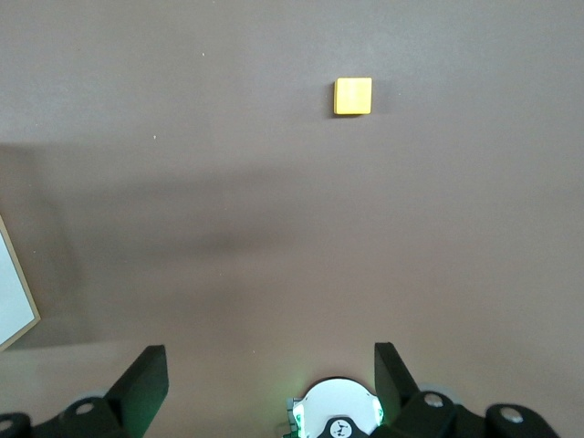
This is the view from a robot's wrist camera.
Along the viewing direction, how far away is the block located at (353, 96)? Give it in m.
0.515 metres.
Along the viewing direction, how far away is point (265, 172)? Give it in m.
0.589 metres.
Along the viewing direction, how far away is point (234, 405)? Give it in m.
0.743 metres.
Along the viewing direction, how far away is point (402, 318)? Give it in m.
0.667 metres.
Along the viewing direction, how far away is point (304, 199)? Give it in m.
0.602 metres.
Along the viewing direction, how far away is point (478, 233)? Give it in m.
0.610 metres.
